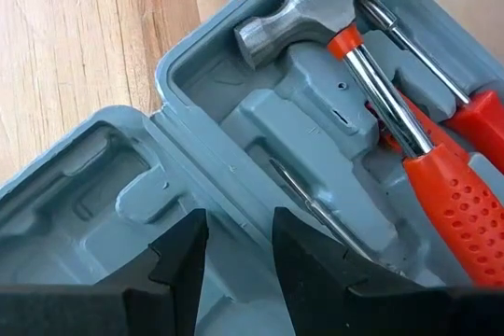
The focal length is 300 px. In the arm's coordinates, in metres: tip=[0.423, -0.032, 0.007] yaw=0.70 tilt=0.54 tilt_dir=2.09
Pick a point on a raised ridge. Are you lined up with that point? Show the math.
Raised ridge: pixel (230, 182)
Where the gripper would land: (237, 223)
Gap right in the picture: about -0.003 m
Gap up in the picture: about 0.013 m
Picture right, in the arm's axes = (cos(yaw), sin(yaw)) = (cos(0.70), sin(0.70)) = (0.765, 0.644)
Picture up, in the arm's axes = (-sin(yaw), cos(yaw)) = (-0.644, 0.765)
Move = gap right * picture right + gap up * picture up = -0.003 * (0.765, 0.644) + 0.013 * (-0.644, 0.765) = (-0.011, 0.008) m
New position = tip + move = (0.423, -0.032) + (-0.011, 0.008) = (0.412, -0.024) m
Length of the move = sqrt((-0.011)^2 + 0.008^2) = 0.014 m
Lined up (within 0.02 m)? 0.014 < 0.02, so yes
